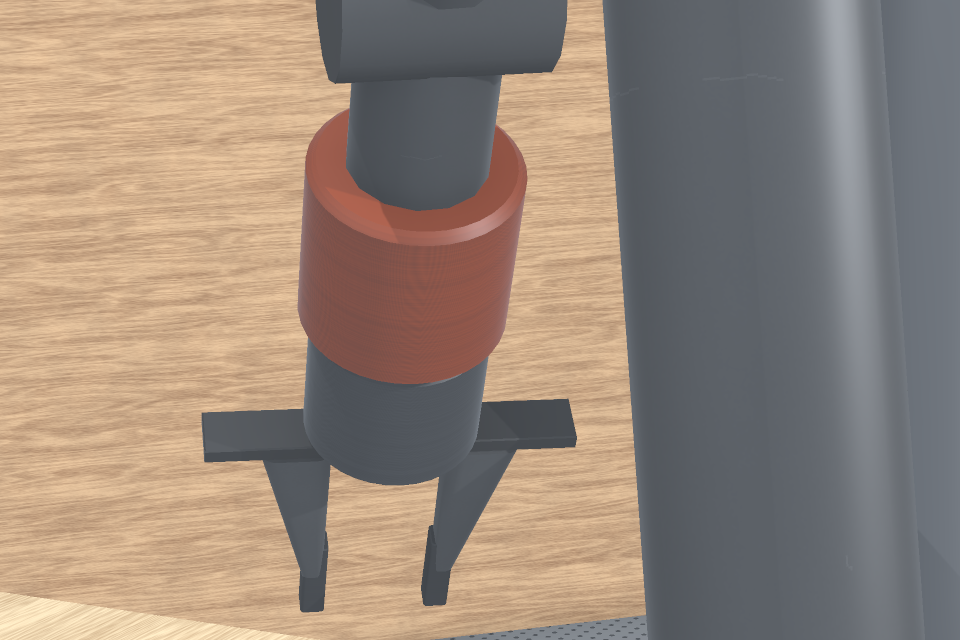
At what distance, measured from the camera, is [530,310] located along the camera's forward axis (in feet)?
12.490

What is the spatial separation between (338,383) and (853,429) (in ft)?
1.292

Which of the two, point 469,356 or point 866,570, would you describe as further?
point 469,356

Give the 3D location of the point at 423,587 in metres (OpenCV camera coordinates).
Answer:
(-0.021, 0.100, 0.837)

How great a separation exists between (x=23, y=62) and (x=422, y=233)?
298.4 cm

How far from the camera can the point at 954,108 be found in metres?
0.678

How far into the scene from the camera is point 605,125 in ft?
12.406

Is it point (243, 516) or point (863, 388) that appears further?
point (243, 516)

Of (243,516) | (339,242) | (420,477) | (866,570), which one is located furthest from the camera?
(243,516)

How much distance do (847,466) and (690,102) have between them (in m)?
0.060

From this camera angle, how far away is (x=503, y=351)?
12.494 feet

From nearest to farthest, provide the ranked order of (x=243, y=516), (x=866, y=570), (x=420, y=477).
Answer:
(x=866, y=570) < (x=420, y=477) < (x=243, y=516)

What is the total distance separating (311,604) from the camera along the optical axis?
0.829m

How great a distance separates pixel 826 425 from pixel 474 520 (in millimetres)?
471

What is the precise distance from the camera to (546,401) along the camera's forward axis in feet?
2.571

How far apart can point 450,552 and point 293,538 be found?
2.33 inches

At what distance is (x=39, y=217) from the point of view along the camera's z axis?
3.585 m

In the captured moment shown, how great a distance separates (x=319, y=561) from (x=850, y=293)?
49.1cm

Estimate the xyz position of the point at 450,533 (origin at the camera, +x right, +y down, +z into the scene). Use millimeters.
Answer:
(-11, 77, 807)

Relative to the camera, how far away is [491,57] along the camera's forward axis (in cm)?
62.2

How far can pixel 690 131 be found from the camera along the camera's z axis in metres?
0.340

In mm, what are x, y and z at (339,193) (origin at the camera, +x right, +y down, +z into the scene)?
(-42, -38, 670)
